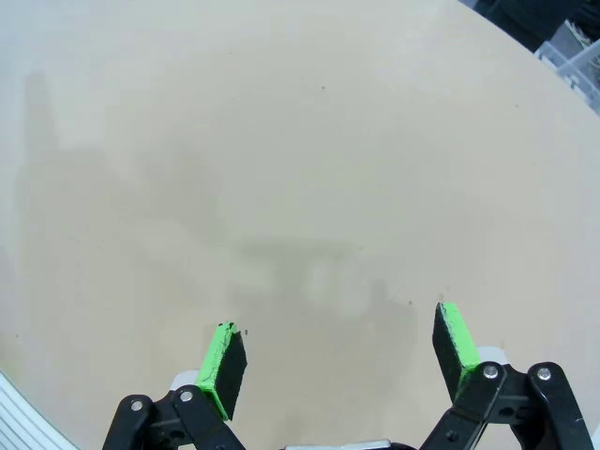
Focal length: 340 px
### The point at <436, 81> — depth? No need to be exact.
Its depth is about 0.28 m.

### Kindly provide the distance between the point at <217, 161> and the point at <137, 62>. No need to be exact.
Estimated: 0.15 m.

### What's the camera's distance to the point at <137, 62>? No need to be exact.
The camera is 0.30 m from the point at <137, 62>.

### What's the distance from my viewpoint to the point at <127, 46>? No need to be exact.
The point at <127, 46> sits about 0.30 m away.

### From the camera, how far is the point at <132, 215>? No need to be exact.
Looks like 0.27 m.

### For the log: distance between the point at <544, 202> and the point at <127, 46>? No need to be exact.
~0.45 m

